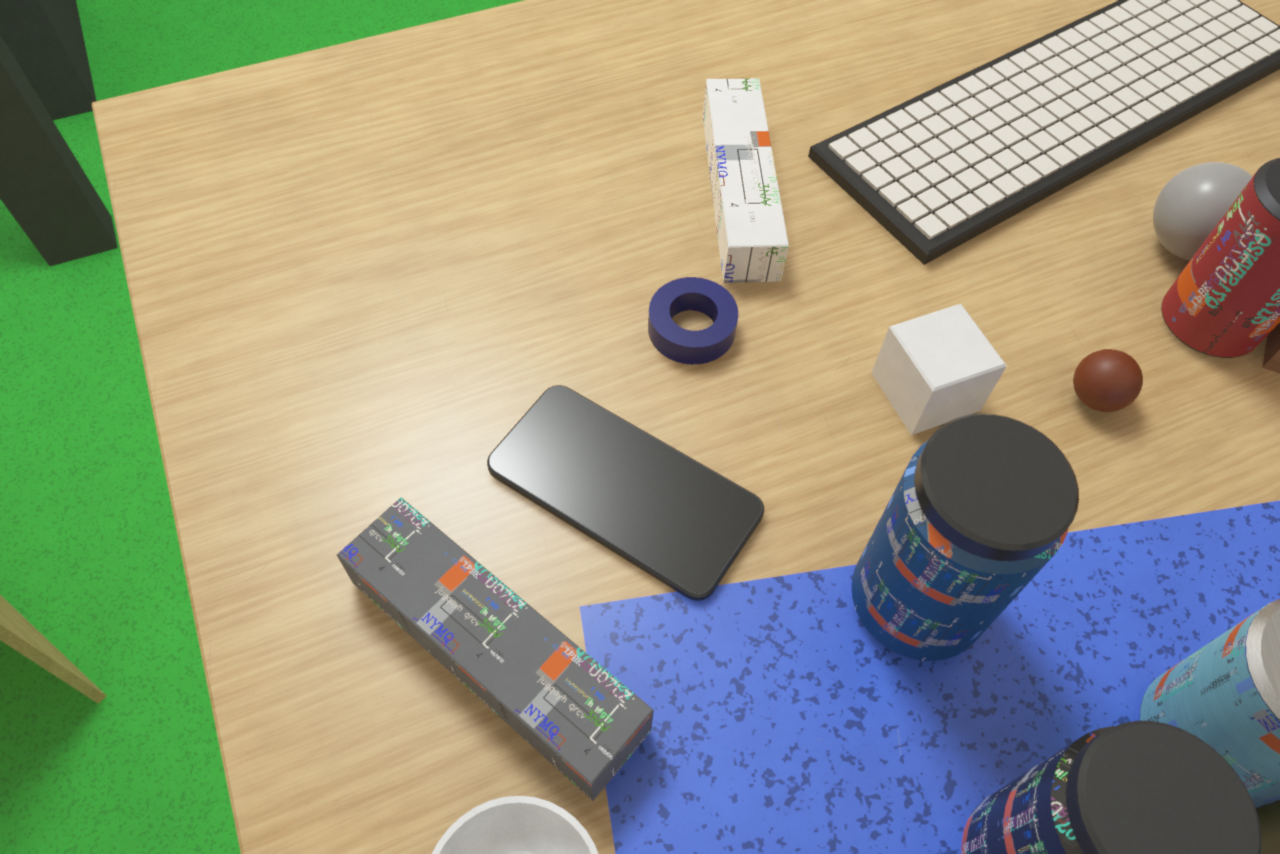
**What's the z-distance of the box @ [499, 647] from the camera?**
48.7 cm.

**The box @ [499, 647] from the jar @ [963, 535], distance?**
23.1 cm.

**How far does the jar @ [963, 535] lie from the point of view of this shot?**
41.5 cm.

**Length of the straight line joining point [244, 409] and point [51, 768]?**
105.1 cm.

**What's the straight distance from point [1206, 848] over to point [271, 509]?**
48.7 cm.

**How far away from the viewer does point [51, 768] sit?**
134.4 cm.

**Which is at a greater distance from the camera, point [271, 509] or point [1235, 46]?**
Point [1235, 46].

